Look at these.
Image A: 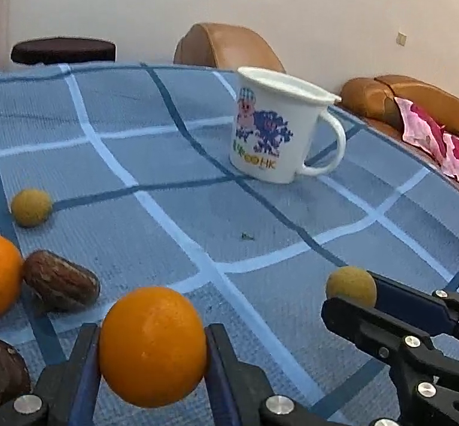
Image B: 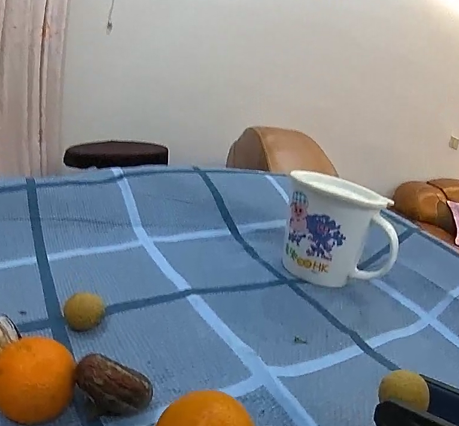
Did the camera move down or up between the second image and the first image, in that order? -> down
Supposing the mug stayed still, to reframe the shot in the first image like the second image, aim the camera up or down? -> up
